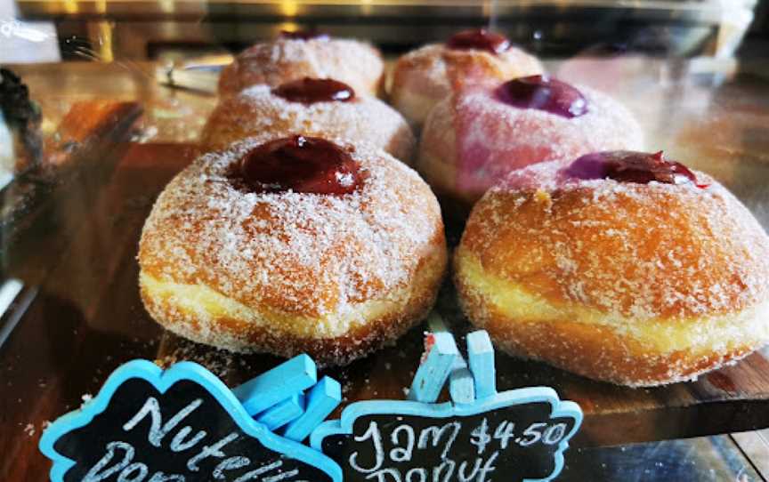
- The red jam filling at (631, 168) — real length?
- 4.5 cm
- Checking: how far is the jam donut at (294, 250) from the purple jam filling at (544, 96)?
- 13.7 cm
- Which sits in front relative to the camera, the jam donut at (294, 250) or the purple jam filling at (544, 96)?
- The jam donut
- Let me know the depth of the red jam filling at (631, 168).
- 31.1 cm
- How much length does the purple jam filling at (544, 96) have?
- 3.5 cm
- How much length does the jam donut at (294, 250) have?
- 9.4 cm
